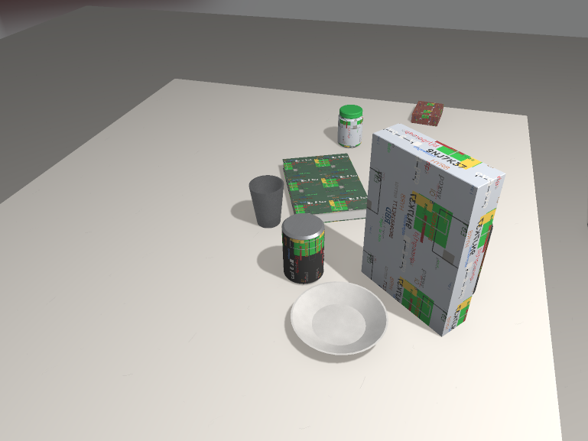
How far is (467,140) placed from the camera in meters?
1.300

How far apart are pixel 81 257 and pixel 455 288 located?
692 millimetres

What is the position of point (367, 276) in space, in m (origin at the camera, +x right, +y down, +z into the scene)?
(0.133, 0.101, 0.891)

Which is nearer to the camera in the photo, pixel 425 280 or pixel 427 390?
pixel 427 390

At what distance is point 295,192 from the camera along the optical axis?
107.3cm

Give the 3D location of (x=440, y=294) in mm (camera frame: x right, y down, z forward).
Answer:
(221, 112, 743)

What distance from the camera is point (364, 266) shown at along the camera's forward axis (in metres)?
0.887

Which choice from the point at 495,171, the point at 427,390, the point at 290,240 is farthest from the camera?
the point at 290,240

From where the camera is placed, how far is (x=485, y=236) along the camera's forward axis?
692 millimetres

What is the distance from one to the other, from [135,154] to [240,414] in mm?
818

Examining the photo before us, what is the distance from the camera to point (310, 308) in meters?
0.821

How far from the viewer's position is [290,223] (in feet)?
2.767

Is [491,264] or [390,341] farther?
[491,264]

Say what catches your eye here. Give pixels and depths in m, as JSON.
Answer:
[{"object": "plate", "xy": [339, 318], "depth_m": 0.809}, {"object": "box", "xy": [427, 223], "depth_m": 0.707}, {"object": "jar", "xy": [350, 126], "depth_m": 1.237}, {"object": "can", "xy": [303, 248], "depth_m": 0.824}]

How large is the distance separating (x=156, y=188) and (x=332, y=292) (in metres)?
0.532

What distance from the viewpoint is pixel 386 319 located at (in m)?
0.778

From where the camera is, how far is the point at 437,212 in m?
0.682

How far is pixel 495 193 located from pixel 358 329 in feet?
0.987
